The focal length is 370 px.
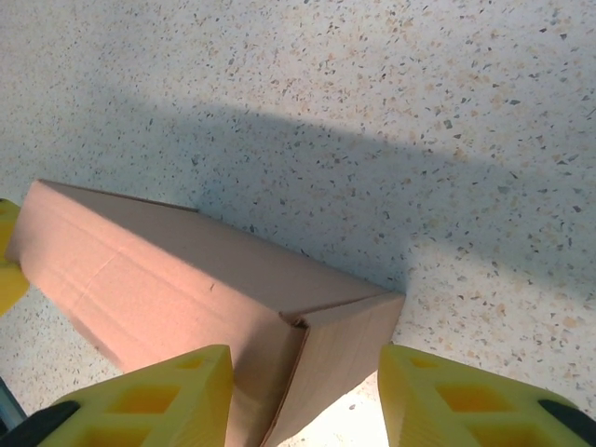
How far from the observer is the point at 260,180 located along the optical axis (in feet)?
0.745

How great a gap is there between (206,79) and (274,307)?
217 mm

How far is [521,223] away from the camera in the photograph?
0.154 meters

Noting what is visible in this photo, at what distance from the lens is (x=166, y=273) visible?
0.114 meters

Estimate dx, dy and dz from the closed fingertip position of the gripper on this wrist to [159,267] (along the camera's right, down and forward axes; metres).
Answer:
(-0.046, -0.022, 0.022)

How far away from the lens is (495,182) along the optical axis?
6.33 inches

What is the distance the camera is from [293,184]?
214mm

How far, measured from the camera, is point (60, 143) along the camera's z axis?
35.7 cm

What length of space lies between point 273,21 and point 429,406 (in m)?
0.240

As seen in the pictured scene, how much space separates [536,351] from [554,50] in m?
0.127

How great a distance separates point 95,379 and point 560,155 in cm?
34.3

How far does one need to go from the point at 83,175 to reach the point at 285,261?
25.7cm

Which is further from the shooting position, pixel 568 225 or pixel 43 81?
pixel 43 81

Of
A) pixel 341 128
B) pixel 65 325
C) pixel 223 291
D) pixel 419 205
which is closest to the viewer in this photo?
pixel 223 291

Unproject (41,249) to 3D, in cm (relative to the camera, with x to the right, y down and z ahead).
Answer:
(-10.9, 0.9, 15.3)

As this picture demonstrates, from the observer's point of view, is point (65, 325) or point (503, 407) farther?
point (65, 325)

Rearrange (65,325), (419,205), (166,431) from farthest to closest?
(65,325)
(419,205)
(166,431)

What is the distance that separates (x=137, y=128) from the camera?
0.295 metres

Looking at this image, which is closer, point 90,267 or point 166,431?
point 166,431

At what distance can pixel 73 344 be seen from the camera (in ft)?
1.023

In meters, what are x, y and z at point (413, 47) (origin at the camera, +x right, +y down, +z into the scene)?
(0.059, -0.092, 0.185)

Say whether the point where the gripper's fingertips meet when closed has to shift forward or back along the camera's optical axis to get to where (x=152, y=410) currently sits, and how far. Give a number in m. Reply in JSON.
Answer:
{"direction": "back", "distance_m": 0.019}

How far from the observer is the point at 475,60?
17.0 cm

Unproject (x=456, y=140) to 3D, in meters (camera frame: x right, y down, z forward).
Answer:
(0.074, -0.041, 0.171)

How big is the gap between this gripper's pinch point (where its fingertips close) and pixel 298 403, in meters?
0.015

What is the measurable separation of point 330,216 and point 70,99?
312mm

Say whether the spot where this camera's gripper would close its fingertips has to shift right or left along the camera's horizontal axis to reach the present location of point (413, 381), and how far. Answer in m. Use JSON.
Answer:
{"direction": "right", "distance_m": 0.021}
